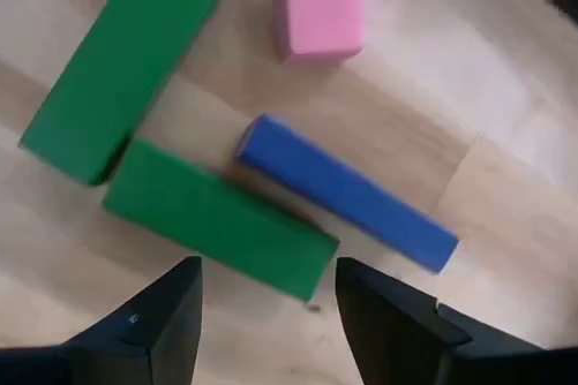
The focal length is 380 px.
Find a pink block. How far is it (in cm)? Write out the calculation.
Position in the image: (320, 27)
Edges: (276, 32), (363, 32)
Span in the image = 363 - 276 = 87 px
Physical span ≈ 3.1 cm
Depth = focal length × physical span / span in the image = 380 × 3.1 / 87 = 13.5 cm
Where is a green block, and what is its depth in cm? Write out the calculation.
Position in the image: (217, 219)
Edges: (119, 171), (325, 270)
Span in the image = √((325 - 119)² + (270 - 171)²) = 229 px
Physical span ≈ 7.7 cm
Depth = focal length × physical span / span in the image = 380 × 7.7 / 229 = 12.8 cm
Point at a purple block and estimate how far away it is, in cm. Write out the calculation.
Position in the image: (345, 208)
Edges: (336, 215), (359, 173)
Span in the image = √((359 - 336)² + (215 - 173)²) = 48 px
Physical span ≈ 1.6 cm
Depth = focal length × physical span / span in the image = 380 × 1.6 / 48 = 12.7 cm
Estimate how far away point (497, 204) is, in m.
0.158
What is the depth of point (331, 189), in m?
0.124
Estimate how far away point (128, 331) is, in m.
0.063
